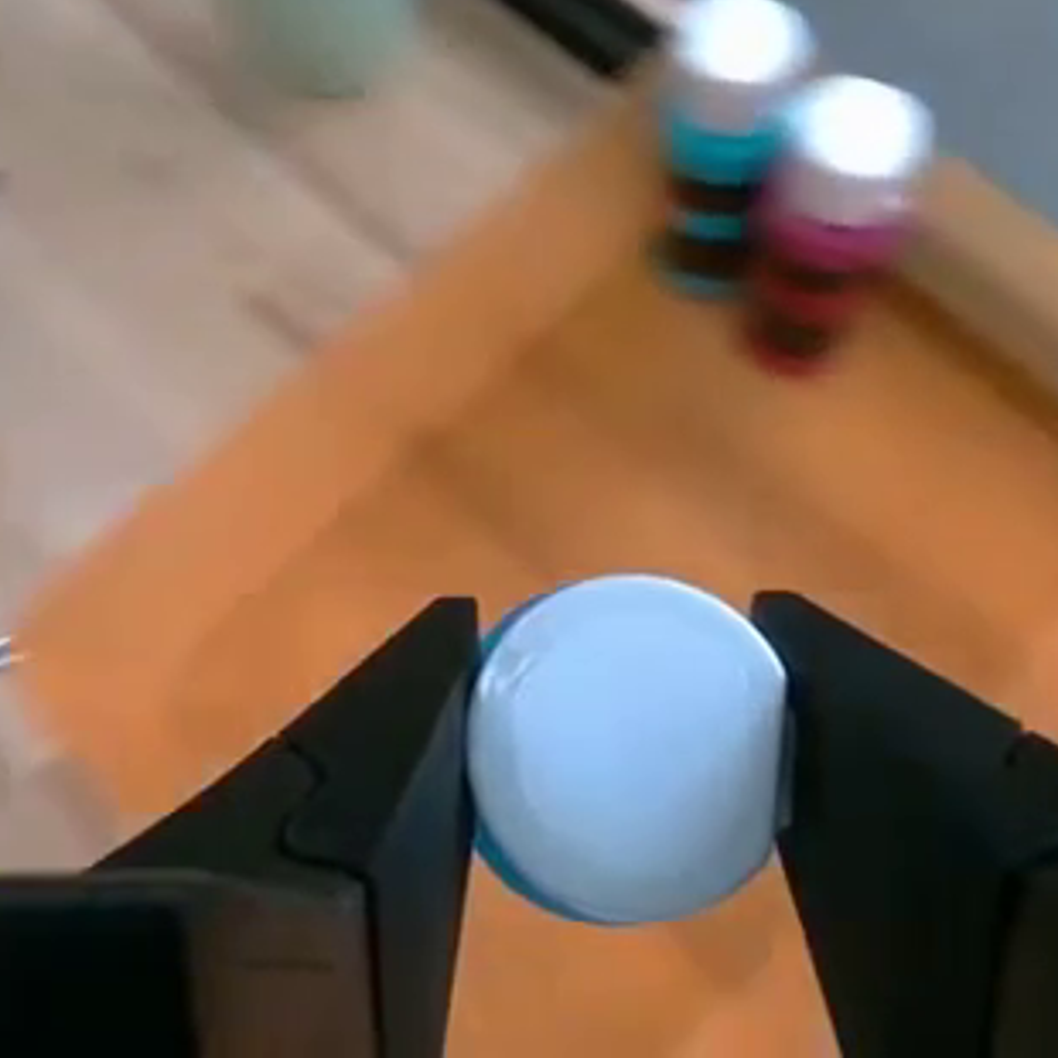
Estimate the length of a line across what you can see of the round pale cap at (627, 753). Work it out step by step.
Real size ≈ 2.7 cm
Endpoints: (627, 575), (627, 926)
Size in the image = 926 − 575 = 351 px
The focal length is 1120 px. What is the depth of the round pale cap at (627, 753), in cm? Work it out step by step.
Depth = focal length × real size / size in the image = 1120 × 2.7 / 351 = 8.6 cm
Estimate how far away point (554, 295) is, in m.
0.339
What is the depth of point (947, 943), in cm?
6.6
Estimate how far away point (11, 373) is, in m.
0.349
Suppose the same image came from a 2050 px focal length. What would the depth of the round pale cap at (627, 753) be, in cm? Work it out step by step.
Depth = focal length × real size / size in the image = 2050 × 2.7 / 351 = 15.8 cm
